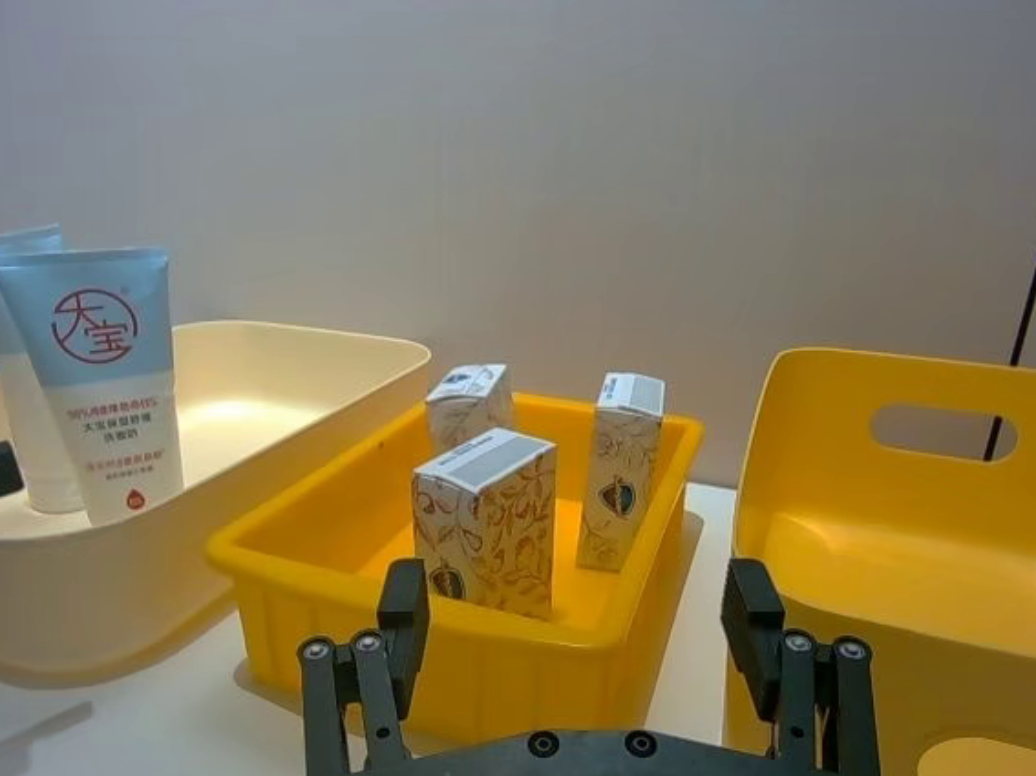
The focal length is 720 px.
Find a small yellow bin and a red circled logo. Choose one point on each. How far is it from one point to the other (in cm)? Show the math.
Small yellow bin: pixel (552, 674), depth ≈ 25.5 cm
Red circled logo: pixel (94, 320), depth ≈ 36.5 cm
Offset across the image ≈ 27.3 cm
Depth offset = 36.5 - 25.5 = 11.0 cm
Straight-line distance = √(offset across the image² + depth offset²) = √(27.3² + 11.0²) = 29.4 cm
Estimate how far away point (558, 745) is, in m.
0.12
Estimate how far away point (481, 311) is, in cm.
55.1
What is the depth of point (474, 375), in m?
0.41
